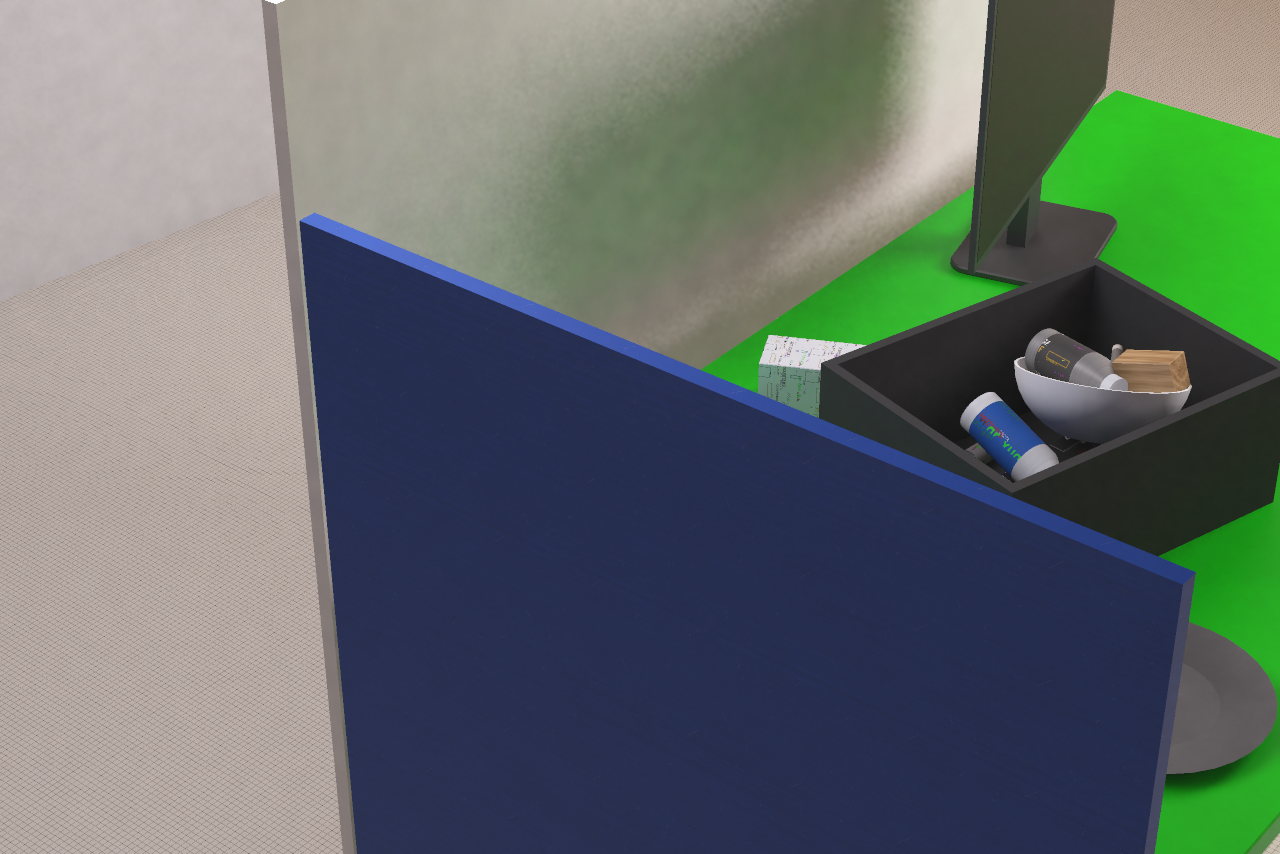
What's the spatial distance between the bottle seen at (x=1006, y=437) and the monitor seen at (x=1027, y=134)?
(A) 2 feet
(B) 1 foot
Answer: A
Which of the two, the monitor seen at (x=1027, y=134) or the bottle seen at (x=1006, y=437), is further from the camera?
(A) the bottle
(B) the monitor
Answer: B
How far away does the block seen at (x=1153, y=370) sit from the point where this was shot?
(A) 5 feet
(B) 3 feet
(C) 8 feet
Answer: C
